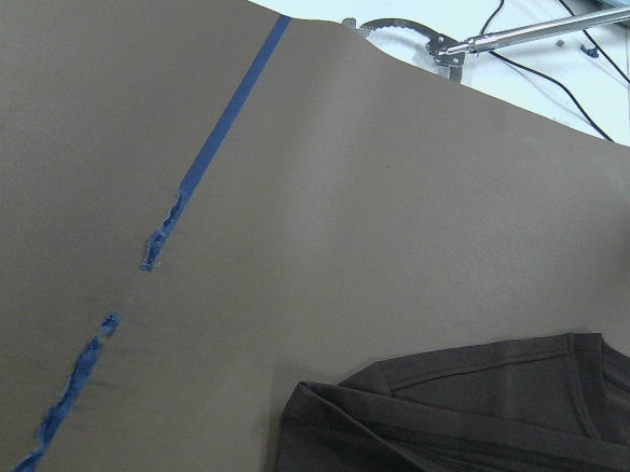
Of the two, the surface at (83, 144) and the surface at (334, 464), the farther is the surface at (83, 144).
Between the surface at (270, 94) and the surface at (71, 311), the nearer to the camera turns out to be the surface at (71, 311).
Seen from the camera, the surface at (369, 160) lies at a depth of 0.371 m.
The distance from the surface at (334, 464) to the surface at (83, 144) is 0.251 m.
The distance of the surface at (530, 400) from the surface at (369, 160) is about 0.194 m.
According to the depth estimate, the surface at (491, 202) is 0.374 m from the camera.
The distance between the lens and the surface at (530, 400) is 0.302 m.
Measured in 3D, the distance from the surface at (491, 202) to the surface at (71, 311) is 0.291 m.
